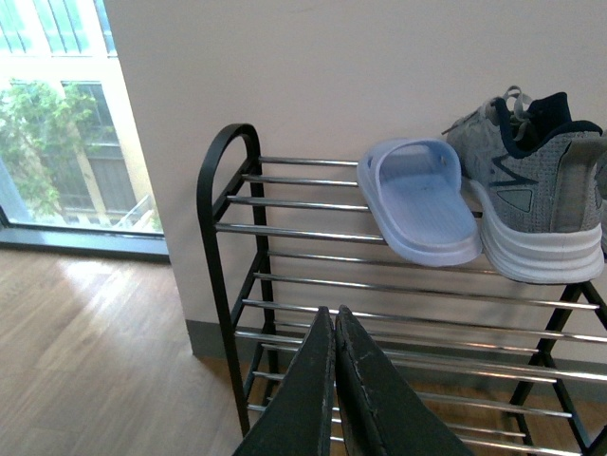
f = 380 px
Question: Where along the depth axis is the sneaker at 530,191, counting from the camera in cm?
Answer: It's roughly 26.2 cm from the lens.

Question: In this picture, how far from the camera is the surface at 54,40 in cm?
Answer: It's about 99.6 cm away.

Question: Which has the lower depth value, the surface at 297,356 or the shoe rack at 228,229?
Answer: That's the surface at 297,356.

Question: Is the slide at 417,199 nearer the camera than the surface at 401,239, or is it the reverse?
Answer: That would be the surface at 401,239.

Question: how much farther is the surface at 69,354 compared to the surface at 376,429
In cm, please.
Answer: Around 83.4 cm deeper.

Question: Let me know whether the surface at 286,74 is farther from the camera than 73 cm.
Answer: no

